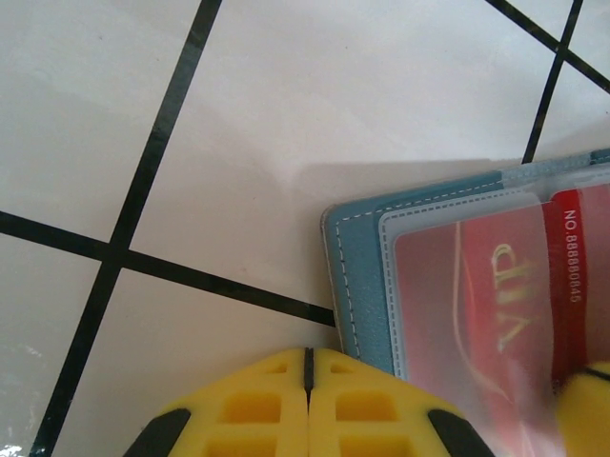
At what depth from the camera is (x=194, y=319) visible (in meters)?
0.085

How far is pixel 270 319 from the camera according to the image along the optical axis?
0.300ft

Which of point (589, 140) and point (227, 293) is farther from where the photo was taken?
point (589, 140)

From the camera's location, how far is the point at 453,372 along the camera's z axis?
0.097m

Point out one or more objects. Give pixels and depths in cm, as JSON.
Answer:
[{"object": "red VIP credit card", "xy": [562, 276], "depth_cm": 10.7}]

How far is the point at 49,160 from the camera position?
0.241 feet

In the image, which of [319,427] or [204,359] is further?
[204,359]

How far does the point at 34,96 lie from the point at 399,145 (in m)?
0.083

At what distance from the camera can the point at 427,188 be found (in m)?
0.093

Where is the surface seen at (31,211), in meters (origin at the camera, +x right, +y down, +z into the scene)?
(-0.053, -0.004, 0.073)

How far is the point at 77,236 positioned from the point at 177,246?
20 millimetres

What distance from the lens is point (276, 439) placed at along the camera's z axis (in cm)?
5.6

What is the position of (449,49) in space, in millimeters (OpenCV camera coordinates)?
(40, -50, 103)

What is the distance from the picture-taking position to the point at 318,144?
0.303 ft

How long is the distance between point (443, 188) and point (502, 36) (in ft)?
0.178

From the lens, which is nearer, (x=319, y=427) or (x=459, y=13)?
(x=319, y=427)

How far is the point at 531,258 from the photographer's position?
10.2cm

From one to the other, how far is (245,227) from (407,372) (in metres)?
0.053
